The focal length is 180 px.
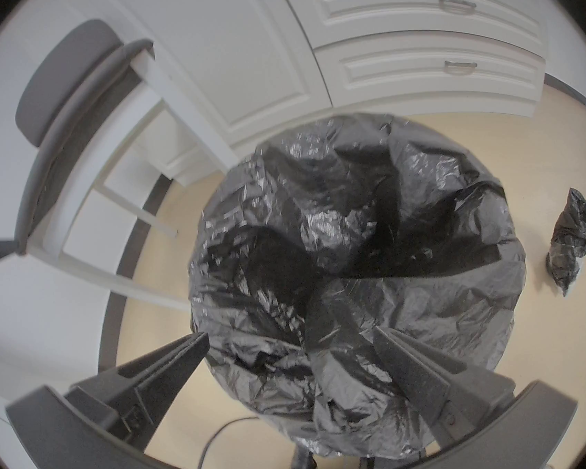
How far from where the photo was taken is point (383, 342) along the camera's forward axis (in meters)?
0.078

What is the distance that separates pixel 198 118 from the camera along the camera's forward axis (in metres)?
0.209

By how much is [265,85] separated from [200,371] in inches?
30.64

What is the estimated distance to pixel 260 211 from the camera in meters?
0.156

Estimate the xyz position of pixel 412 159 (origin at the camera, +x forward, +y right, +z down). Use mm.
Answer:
(119, 92, -59)

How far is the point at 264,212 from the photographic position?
6.18 inches

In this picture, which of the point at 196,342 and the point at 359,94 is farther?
the point at 359,94

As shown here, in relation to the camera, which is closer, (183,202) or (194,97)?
(194,97)

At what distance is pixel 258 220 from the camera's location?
0.507 ft

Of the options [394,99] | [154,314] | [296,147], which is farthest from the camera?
[154,314]

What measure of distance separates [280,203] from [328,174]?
5.1cm

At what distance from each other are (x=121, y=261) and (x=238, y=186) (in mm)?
930

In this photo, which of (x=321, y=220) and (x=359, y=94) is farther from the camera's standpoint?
(x=359, y=94)

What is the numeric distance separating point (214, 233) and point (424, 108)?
2.209ft

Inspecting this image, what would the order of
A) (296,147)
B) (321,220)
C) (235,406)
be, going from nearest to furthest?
(296,147) < (321,220) < (235,406)

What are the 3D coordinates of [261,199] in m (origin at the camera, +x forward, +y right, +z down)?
(0.157, -0.028, -0.032)

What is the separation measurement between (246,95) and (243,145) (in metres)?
0.199

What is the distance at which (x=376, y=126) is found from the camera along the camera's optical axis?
13.2cm

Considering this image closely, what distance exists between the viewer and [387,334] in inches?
3.07

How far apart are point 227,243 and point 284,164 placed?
3.44 inches

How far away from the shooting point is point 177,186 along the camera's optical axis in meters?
0.894

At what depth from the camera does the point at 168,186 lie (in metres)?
0.936

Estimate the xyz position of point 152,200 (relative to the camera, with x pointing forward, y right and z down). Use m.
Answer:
(0.837, -0.791, -0.202)
